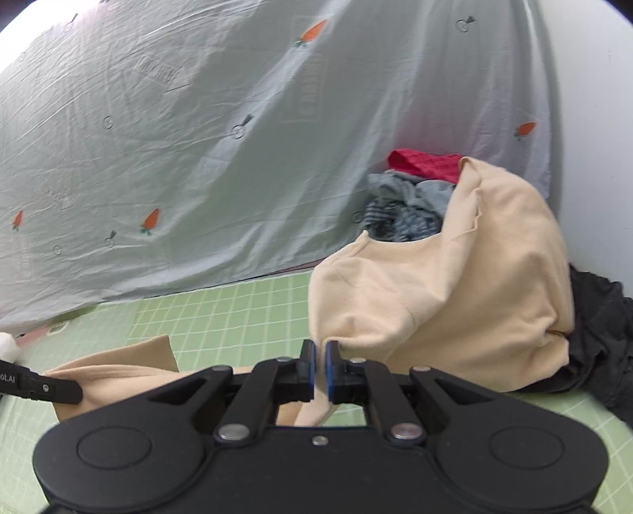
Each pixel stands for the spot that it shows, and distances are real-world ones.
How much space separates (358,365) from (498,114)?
2.037 ft

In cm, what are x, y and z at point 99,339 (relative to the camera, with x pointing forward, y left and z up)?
(49.9, 49.3, -14.4)

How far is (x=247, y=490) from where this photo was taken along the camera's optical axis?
0.039m

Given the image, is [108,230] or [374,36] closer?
[374,36]

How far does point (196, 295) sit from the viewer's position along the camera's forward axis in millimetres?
599

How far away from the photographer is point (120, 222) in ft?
1.789

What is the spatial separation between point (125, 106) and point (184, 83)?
0.137 meters

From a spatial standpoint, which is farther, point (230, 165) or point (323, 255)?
point (323, 255)

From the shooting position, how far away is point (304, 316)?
48.9cm

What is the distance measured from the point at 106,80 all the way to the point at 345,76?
1.574ft

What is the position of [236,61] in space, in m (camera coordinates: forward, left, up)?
(0.403, 0.154, 0.377)

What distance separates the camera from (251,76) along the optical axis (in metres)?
0.427

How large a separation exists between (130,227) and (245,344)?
39.4cm

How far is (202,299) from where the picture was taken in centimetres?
57.9

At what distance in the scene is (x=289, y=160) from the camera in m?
0.529

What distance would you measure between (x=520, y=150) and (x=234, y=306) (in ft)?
2.269

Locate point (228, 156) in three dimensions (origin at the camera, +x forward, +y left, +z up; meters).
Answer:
(0.503, 0.180, 0.222)

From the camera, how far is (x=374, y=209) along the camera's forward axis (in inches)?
19.49

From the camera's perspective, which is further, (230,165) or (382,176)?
(230,165)

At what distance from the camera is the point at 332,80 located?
0.443 m

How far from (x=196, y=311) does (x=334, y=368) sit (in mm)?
517
